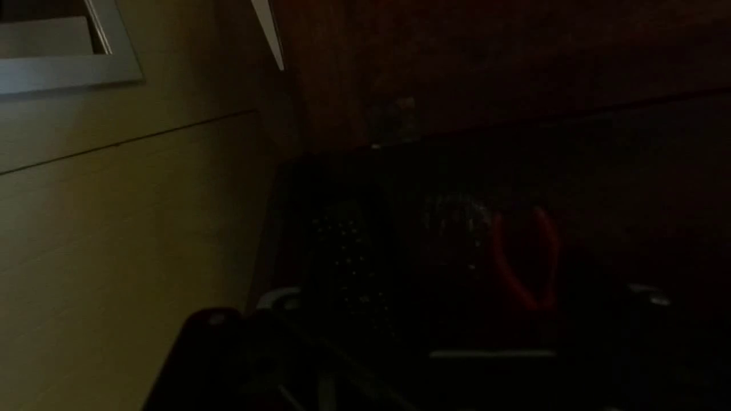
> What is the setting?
It is a dimly lit indoor spot with a dark surface next to a pale yellowish one.
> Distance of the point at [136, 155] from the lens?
0.662 m
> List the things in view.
red-handled tool, dark item with pale dots, pale frame, yellowish panel
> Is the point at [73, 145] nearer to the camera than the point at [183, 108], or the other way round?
the point at [73, 145]
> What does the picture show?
A very dark, tilted view of a shadowy area holding a red-handled tool and other dim items, beside a pale yellowish surface.
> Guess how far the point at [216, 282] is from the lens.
0.758 m
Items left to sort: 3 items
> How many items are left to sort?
There are 3 items left to sort.
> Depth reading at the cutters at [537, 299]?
0.330 m
